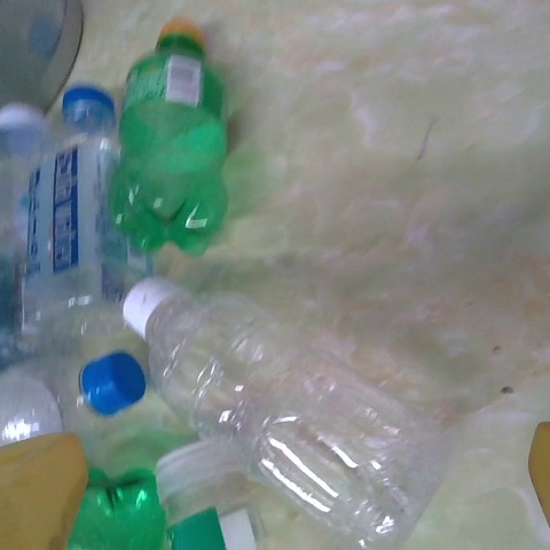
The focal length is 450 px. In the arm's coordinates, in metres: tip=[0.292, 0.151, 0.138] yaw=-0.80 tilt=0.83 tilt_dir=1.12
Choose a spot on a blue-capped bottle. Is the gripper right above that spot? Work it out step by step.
Blue-capped bottle: at (14, 407)
Going straight down, the gripper lands at: (375, 442)
Gap right in the picture ≈ -0.183 m
Gap up in the picture ≈ 0.017 m
Picture right, in the arm's axes = (cos(yaw), sin(yaw)) = (cos(-0.80), sin(-0.80)) = (0.697, -0.717)
Picture up, in the arm's axes = (-sin(yaw), cos(yaw)) = (0.717, 0.697)
Move = gap right · picture right + gap up · picture up = -0.183 · (0.697, -0.717) + 0.017 · (0.717, 0.697) = (-0.115, 0.143) m
Goal = tip + move = (0.292, 0.151) + (-0.115, 0.143) = (0.177, 0.294) m
Length of the move = √((-0.115)² + 0.143²) = 0.184 m
Lined up (within 0.02 m)? 0.184 ≥ 0.02, so no
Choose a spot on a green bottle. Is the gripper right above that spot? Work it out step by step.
Green bottle: at (169, 149)
Going straight down, the gripper lands at: (375, 442)
Gap right in the picture ≈ -0.093 m
Gap up in the picture ≈ 0.139 m
Picture right, in the arm's axes = (cos(yaw), sin(yaw)) = (cos(-0.80), sin(-0.80)) = (0.697, -0.717)
Picture up, in the arm's axes = (-sin(yaw), cos(yaw)) = (0.717, 0.697)
Move = gap right · picture right + gap up · picture up = -0.093 · (0.697, -0.717) + 0.139 · (0.717, 0.697) = (0.035, 0.164) m
Goal = tip + move = (0.292, 0.151) + (0.035, 0.164) = (0.327, 0.315) m
Length of the move = √(0.035² + 0.164²) = 0.168 m
Lined up (within 0.02 m)? 0.168 ≥ 0.02, so no
